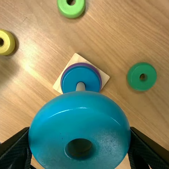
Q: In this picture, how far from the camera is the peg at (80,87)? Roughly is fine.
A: The camera is 207 millimeters from the peg at (80,87).
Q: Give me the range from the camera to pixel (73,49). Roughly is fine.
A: Roughly 278 millimeters from the viewpoint.
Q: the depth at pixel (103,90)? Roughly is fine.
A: 296 millimeters from the camera.
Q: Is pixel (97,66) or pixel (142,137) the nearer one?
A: The nearer one is pixel (142,137).
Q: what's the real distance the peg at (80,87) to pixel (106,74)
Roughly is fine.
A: ~83 millimeters
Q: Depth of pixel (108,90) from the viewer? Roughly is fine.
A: Its depth is about 297 millimeters.
